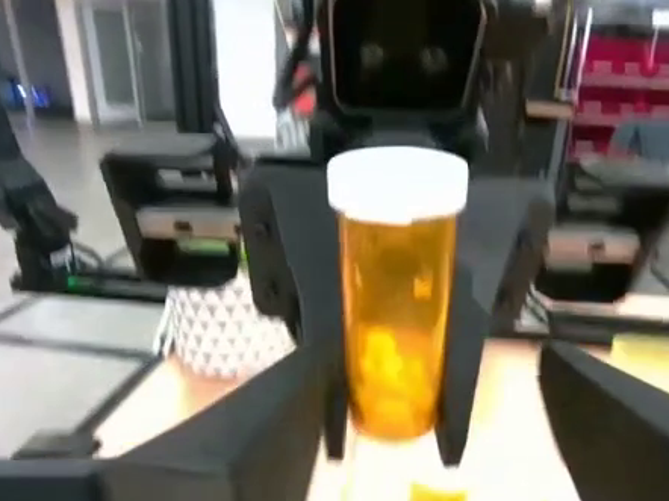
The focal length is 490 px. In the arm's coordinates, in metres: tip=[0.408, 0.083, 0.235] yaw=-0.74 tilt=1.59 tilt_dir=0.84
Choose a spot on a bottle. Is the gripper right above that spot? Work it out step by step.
Bottle: pixel (391, 303)
Going straight down, the gripper lands at: (431, 358)
Error right in the image ≈ -0.010 m
Error up in the image ≈ -0.008 m (as if seen from straight overhead; perspective puts the point's pixel above the landing spot)
Image right, in the arm's axes = (cos(yaw), sin(yaw)) = (cos(-0.74), sin(-0.74)) = (0.738, -0.674)
Image up, in the arm's axes = (-sin(yaw), cos(yaw)) = (0.674, 0.738)
Move = error right · image right + error up · image up = -0.010 · (0.738, -0.674) + (-0.008) · (0.674, 0.738) = (-0.013, 0.001) m
Goal = tip + move = (0.408, 0.083) + (-0.013, 0.001) = (0.395, 0.084) m
Length of the move = √((-0.013)² + 0.001²) = 0.013 m
Lined up (within 0.02 m)? 0.013 < 0.02, so yes
